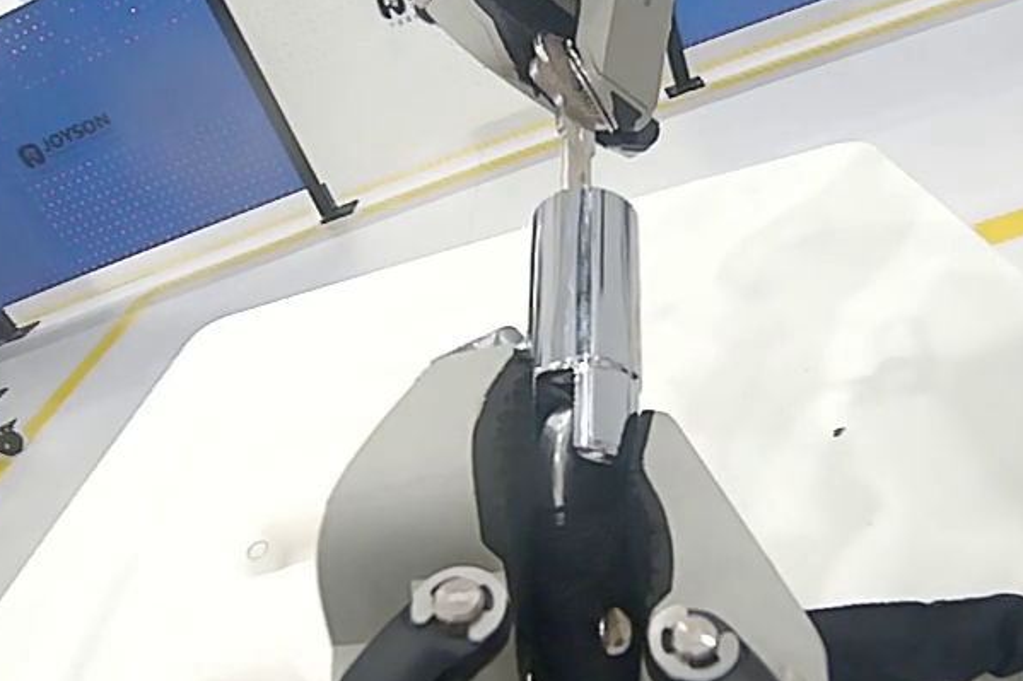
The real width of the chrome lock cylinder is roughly 1.7 cm.
